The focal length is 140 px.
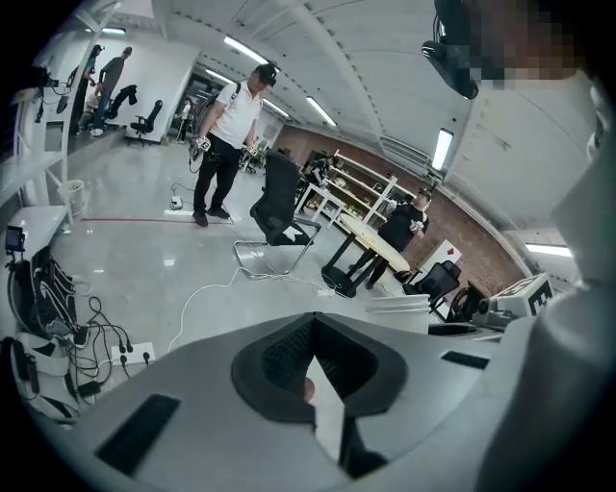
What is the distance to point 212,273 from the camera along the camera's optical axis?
0.973 m

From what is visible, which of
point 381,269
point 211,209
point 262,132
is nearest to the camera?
point 211,209

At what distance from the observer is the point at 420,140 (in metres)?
2.318

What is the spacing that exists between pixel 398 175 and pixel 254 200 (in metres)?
3.944

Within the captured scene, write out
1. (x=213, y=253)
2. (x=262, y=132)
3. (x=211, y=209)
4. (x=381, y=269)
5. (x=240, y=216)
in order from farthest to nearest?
(x=262, y=132)
(x=381, y=269)
(x=240, y=216)
(x=211, y=209)
(x=213, y=253)

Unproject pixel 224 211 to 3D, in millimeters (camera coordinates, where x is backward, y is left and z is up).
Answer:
(-1591, 1032, 383)

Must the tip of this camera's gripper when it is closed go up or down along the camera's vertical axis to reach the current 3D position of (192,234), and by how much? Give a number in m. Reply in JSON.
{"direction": "up", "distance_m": 0.132}

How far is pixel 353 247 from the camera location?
3.594 m

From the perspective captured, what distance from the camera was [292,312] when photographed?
3.607 feet

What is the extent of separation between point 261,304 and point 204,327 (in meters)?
0.432

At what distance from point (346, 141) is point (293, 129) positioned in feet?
9.392

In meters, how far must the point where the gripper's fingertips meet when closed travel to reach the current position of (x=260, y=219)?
1.112

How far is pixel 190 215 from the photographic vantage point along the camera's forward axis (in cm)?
128.9

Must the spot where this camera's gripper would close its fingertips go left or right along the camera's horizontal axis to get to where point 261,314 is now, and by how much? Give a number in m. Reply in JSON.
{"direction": "left", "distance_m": 0.353}

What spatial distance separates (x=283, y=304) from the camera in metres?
1.125

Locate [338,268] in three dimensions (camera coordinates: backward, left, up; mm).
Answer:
(-2150, -429, -383)

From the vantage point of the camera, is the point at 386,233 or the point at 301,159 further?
the point at 301,159

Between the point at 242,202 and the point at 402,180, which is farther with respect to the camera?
the point at 402,180

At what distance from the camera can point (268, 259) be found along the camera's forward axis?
1.474 meters

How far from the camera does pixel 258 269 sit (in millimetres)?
1290

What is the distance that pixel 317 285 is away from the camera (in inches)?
61.30

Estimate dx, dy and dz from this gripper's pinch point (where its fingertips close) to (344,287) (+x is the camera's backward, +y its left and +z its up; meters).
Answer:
(-1.669, -0.427, -0.515)

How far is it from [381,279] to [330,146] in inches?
188.95

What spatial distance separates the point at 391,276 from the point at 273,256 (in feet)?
10.387

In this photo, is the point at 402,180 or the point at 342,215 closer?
the point at 342,215

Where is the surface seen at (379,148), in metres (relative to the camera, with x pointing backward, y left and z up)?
(-3.819, -2.187, 2.990)

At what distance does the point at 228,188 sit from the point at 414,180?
4450mm
